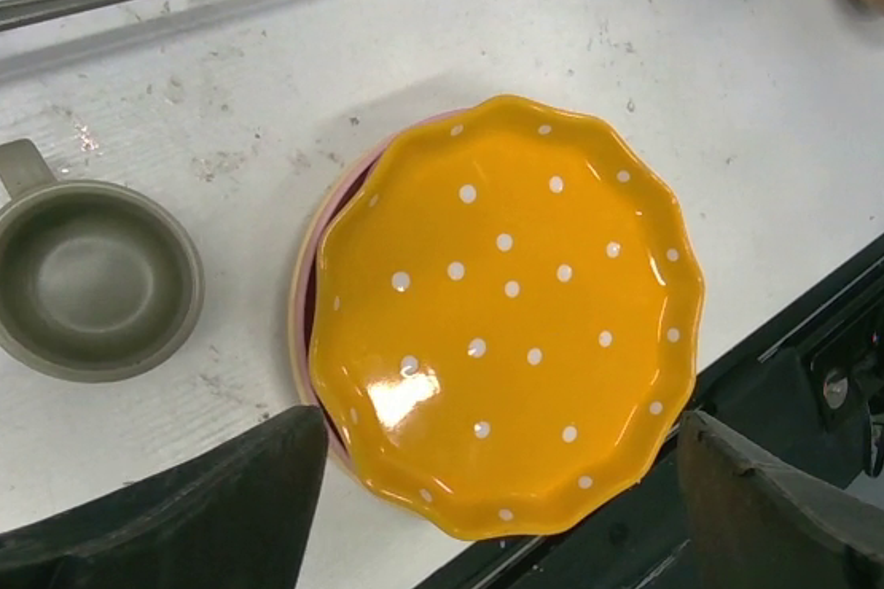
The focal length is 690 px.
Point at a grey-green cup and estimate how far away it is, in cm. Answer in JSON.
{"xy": [88, 271], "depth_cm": 26.2}
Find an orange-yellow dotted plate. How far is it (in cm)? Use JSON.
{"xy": [510, 287], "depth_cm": 31.7}
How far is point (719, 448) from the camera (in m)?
0.119
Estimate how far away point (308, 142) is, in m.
0.311
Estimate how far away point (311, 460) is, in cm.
14.1
